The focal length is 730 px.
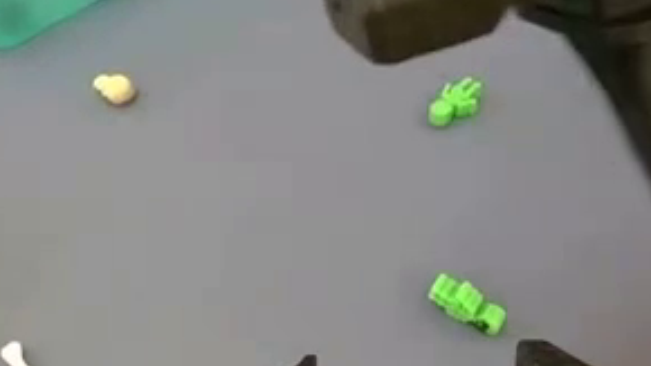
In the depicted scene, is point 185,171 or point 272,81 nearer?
point 185,171

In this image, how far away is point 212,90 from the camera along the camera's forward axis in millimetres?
435

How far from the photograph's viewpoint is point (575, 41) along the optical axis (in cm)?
18.6

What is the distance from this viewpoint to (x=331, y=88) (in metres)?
0.43

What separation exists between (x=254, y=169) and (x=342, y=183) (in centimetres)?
4.9

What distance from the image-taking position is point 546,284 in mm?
333

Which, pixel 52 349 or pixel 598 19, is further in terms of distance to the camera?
pixel 52 349

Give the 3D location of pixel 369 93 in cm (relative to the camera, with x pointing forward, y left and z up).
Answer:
(42.2, -2.5, 5.0)

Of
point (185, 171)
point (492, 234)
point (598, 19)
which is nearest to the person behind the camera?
point (598, 19)

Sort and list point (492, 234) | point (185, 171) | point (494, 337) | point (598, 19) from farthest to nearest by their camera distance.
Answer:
point (185, 171)
point (492, 234)
point (494, 337)
point (598, 19)

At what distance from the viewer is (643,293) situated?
0.33 metres

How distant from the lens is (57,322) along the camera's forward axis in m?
0.34

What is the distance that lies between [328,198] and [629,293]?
152mm

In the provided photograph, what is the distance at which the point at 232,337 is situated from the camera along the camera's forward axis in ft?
1.08

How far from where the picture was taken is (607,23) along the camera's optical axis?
6.81 inches

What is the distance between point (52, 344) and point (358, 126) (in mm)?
194

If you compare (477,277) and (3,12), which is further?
(3,12)

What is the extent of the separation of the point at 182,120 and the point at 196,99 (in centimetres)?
1.7

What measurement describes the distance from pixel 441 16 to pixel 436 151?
235 mm

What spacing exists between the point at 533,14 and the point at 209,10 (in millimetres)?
322

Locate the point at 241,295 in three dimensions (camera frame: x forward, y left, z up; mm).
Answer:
(344, 40, -54)

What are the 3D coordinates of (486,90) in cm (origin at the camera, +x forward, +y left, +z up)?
(41.5, -9.1, 5.1)

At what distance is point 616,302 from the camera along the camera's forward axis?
0.32 metres
